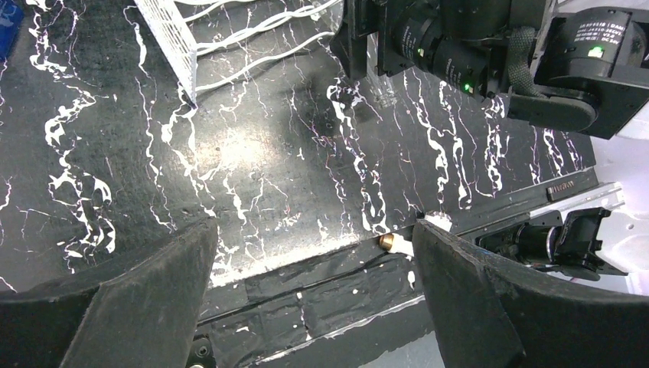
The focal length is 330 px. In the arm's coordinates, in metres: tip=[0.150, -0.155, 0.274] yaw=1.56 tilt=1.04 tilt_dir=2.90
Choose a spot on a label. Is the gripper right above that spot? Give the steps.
Label: at (595, 31)
Spot straight below the gripper: (235, 226)
Offset right in the image ≈ 0.197 m
Offset up in the image ≈ 0.132 m
Image right, in the arm's axes = (cos(yaw), sin(yaw)) = (cos(1.56), sin(1.56)) = (0.011, 1.000)
Image up, in the arm's axes = (-sin(yaw), cos(yaw)) = (-1.000, 0.011)
Move = offset right × image right + offset up × image up = 0.197 × (0.011, 1.000) + 0.132 × (-1.000, 0.011) = (-0.130, 0.198) m
Goal = tip + move = (0.150, -0.155) + (-0.130, 0.198) = (0.020, 0.043) m
Length of the move = √((-0.130)² + 0.198²) = 0.237 m
Lined up (within 0.02 m)? 0.237 ≥ 0.02, so no
